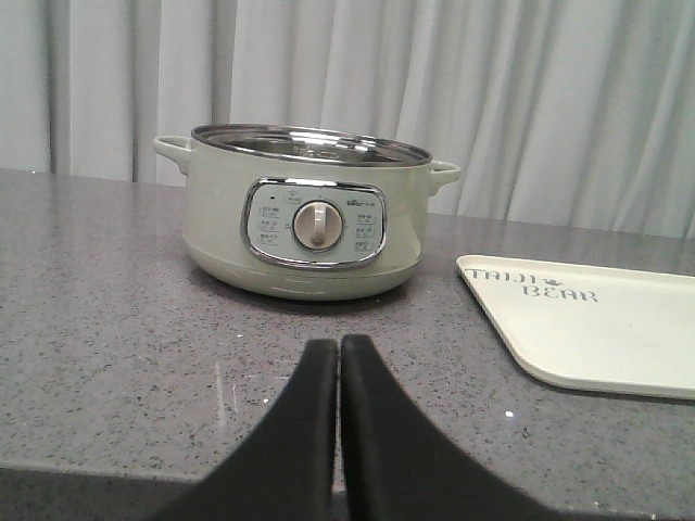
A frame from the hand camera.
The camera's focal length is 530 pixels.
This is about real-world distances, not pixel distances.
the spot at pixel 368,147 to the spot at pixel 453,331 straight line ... 25.4 cm
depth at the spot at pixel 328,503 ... 6.2 cm
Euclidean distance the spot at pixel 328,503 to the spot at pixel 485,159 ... 85.0 cm
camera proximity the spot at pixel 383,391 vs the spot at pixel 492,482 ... the spot at pixel 492,482
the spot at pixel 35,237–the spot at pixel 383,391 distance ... 59.5 cm
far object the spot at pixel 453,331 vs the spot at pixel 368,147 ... the spot at pixel 368,147
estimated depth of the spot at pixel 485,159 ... 86.1 cm
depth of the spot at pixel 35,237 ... 58.5 cm
